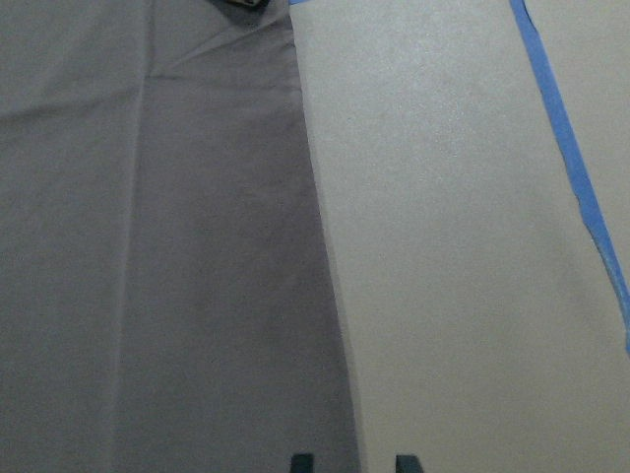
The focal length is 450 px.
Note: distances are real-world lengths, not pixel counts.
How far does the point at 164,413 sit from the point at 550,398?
0.195m

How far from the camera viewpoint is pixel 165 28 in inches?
12.68

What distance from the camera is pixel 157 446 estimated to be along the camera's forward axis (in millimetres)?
238

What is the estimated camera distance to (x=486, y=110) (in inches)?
10.39

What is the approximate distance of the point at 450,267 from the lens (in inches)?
9.52

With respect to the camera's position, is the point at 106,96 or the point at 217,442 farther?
the point at 106,96

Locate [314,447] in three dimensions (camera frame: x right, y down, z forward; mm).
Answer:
(-1, 105, 226)

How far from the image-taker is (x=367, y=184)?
10.38 inches

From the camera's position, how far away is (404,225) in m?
0.253

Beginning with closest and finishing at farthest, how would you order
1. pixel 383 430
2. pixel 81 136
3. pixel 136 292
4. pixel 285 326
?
pixel 383 430
pixel 285 326
pixel 136 292
pixel 81 136

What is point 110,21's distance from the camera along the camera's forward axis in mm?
334

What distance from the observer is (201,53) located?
1.016 feet

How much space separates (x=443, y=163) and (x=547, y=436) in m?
0.147

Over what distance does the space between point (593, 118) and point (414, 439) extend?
197 millimetres

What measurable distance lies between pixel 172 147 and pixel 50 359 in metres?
0.145

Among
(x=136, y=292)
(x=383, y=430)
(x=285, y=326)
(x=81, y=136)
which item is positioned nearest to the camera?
(x=383, y=430)

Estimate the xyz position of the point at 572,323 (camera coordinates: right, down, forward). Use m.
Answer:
(0.126, 0.044, 0.224)

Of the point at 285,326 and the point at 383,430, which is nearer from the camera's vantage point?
the point at 383,430

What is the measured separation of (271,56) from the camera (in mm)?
299

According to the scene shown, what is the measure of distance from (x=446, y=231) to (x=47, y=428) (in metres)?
0.246

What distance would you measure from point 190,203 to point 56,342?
0.368ft

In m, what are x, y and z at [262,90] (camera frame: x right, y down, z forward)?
(-0.035, -0.093, 0.293)

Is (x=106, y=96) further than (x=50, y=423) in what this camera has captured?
Yes
